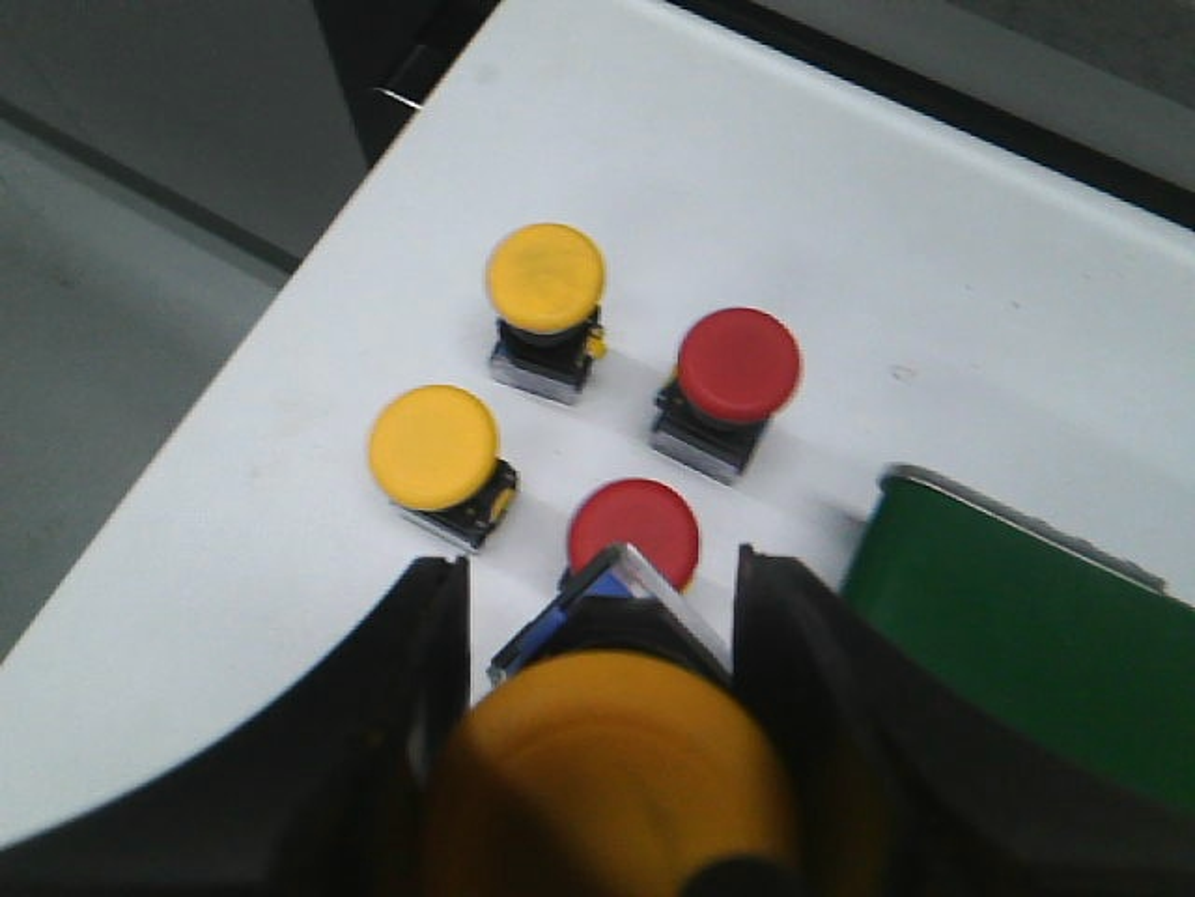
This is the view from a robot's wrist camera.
<question>Which is safer from a crop that removes the bottom part of the photo, the red button at pixel (740, 355) or the yellow round button cap at pixel (607, 774)?</question>
<answer>the red button</answer>
<question>First claim: the yellow round button cap at pixel (607, 774) is closer to the camera than the red button at pixel (740, 355). Second claim: the red button at pixel (740, 355) is closer to the camera than the yellow round button cap at pixel (607, 774). Which should be rejected, the first claim or the second claim?</question>
<answer>the second claim</answer>
<question>Viewed upside down, would the yellow round button cap at pixel (607, 774) look higher in the photo than the red button at pixel (740, 355)?</question>
<answer>yes</answer>
